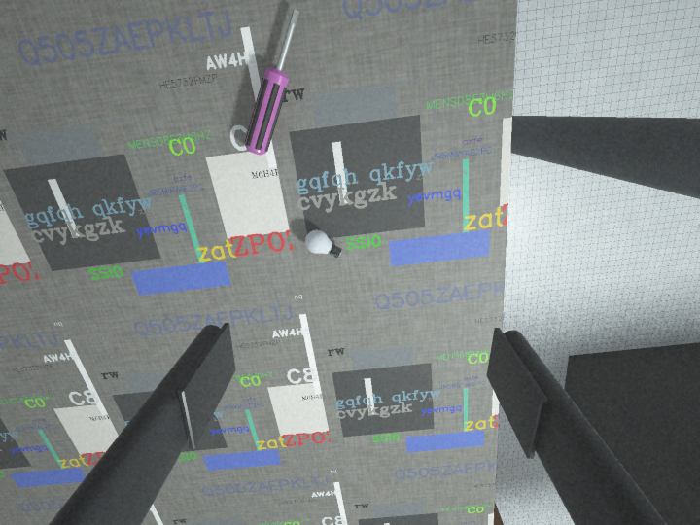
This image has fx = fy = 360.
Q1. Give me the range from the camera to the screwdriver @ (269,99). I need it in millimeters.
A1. 296 millimeters.

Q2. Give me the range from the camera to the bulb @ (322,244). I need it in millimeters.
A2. 344 millimeters.

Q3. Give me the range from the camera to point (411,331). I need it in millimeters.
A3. 407 millimeters.

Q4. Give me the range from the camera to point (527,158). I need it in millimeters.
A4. 1092 millimeters.

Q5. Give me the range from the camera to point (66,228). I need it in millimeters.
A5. 360 millimeters.

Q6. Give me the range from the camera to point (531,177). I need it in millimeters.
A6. 1114 millimeters.

